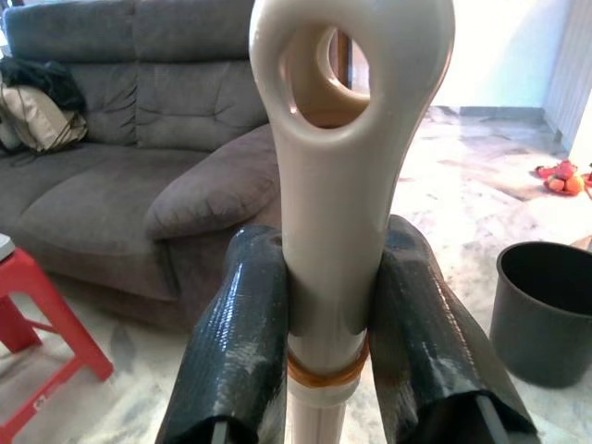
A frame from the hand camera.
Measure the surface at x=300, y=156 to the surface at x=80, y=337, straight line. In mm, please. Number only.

1008

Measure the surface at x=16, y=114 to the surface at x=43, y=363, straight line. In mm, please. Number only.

816

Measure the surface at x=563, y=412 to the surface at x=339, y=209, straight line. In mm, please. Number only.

1095

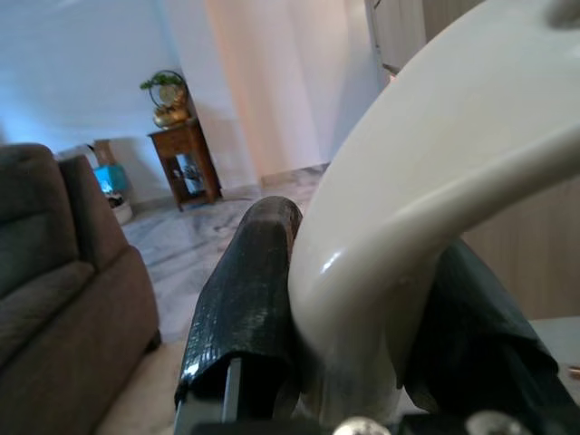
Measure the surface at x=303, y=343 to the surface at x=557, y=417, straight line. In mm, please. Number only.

45

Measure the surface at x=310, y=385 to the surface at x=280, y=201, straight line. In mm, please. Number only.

41

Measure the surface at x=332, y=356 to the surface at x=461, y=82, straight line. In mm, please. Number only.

52

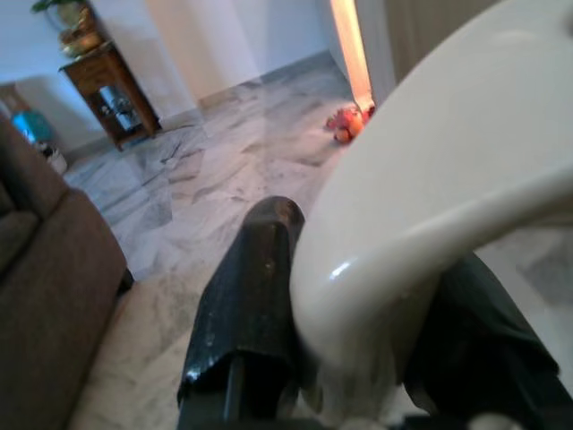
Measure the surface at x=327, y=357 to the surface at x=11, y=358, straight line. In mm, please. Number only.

1041

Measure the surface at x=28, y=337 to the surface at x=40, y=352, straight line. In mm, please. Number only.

53

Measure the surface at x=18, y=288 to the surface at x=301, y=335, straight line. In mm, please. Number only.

1065

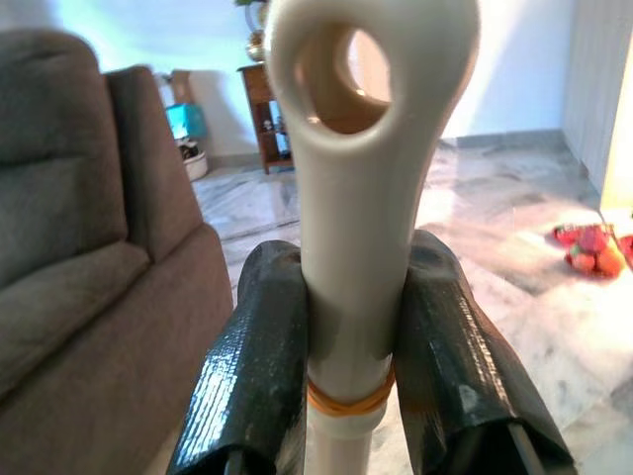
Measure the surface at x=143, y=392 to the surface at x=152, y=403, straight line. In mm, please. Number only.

38

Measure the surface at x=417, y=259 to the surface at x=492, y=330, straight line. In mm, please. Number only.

21

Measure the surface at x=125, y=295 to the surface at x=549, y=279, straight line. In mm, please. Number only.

1185

